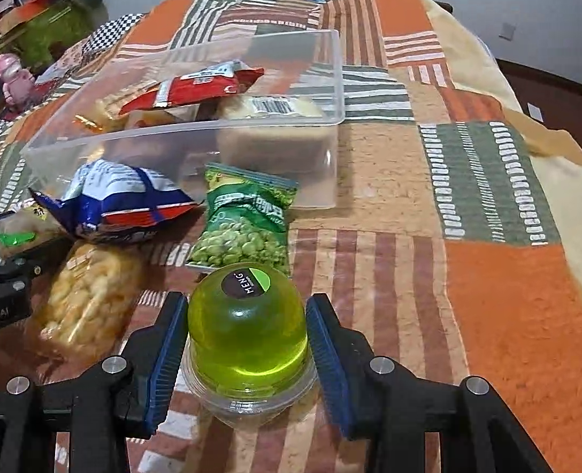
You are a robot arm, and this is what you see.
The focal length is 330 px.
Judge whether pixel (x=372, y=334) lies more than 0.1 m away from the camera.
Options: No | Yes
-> Yes
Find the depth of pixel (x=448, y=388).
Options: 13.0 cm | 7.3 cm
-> 7.3 cm
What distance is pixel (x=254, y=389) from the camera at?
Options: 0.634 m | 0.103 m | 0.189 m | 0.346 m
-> 0.103 m
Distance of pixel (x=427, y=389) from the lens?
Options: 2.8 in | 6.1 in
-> 2.8 in
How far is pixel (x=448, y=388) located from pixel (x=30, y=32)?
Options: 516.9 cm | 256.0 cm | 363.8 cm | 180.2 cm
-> 180.2 cm
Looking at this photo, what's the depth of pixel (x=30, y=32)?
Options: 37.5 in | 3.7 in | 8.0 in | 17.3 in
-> 37.5 in
